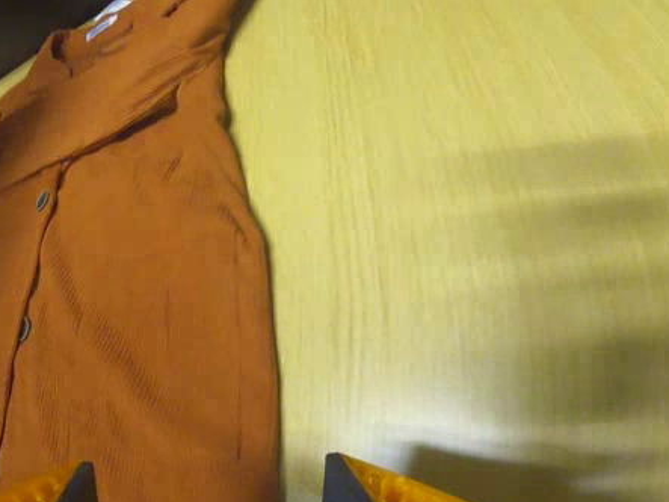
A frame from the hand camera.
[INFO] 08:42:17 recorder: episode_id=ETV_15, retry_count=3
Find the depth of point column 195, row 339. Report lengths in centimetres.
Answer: The camera's distance to point column 195, row 339 comes out to 24.9cm.
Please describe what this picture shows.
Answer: The picture shows a rust-orange buttoned garment lying on a pale wooden surface, with the tips of a gripper visible at the bottom edge.
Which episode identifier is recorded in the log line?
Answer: The recorded episode identifier is ETV_15.
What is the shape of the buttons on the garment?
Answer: Round.
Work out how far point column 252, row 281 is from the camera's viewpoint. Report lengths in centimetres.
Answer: From the lens, point column 252, row 281 is about 25.0cm away.
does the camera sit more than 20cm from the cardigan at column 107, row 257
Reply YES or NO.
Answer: YES
